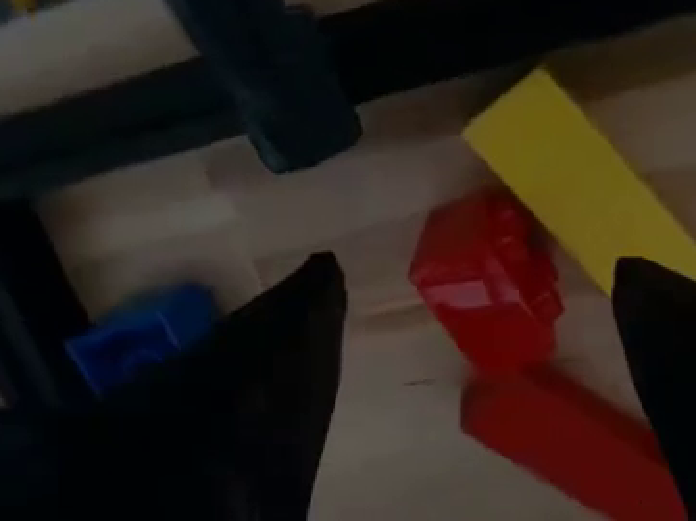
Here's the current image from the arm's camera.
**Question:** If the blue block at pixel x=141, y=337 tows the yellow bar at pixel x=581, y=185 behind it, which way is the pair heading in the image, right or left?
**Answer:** left

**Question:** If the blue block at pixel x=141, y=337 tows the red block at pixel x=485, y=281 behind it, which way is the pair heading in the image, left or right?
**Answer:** left

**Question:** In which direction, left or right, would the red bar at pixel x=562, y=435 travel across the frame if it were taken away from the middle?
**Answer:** right

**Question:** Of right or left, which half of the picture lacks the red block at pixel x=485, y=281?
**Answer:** left

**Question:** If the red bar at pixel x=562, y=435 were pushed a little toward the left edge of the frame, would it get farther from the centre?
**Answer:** no

